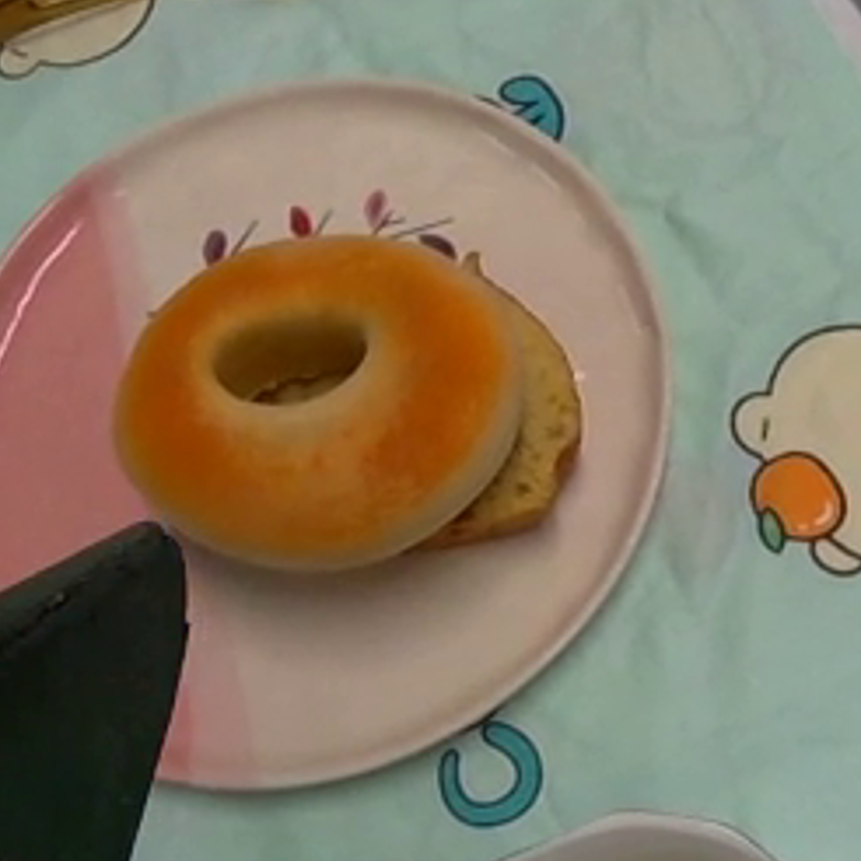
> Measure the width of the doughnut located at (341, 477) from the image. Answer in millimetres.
95
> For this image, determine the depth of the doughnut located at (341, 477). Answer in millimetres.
308
